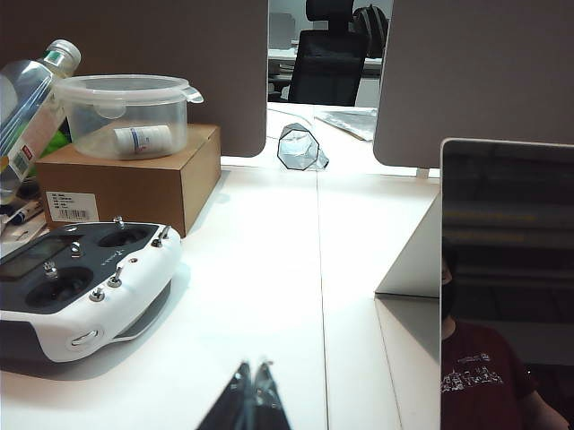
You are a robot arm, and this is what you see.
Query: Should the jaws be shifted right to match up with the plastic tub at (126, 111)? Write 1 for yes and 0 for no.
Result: 0
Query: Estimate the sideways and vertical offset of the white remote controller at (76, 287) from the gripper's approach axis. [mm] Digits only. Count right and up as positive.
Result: (-162, -98)
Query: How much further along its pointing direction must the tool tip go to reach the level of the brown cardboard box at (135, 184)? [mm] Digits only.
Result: 346
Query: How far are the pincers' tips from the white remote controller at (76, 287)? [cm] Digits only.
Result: 25.0
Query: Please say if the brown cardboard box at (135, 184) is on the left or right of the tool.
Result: left
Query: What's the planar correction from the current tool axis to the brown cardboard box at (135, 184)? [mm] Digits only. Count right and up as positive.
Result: (-187, -88)
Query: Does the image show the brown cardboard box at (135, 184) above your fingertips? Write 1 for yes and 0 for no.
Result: 1
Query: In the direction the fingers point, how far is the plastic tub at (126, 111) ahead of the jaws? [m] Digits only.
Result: 0.376
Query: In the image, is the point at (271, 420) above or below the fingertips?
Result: below
